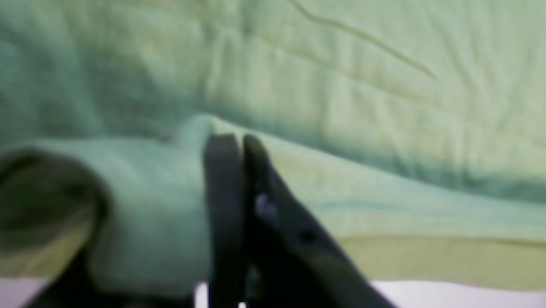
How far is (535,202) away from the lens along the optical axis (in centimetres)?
28.9

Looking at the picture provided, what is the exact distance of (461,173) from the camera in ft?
0.830

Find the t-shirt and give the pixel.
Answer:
(343, 37)

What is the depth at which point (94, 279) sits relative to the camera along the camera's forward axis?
0.075 metres

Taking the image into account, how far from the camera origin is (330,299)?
0.071 meters

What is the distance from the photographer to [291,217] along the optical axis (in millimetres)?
91
